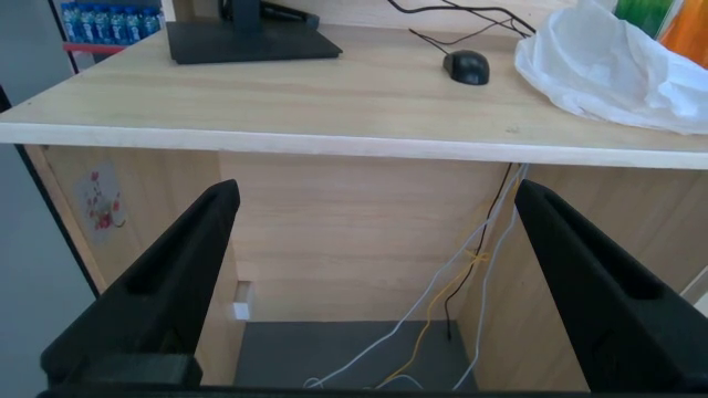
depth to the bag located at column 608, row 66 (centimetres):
37.5
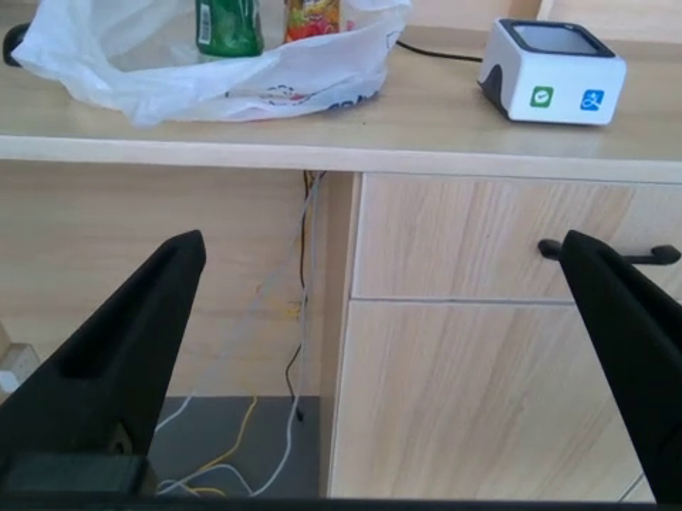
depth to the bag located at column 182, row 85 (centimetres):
30.7
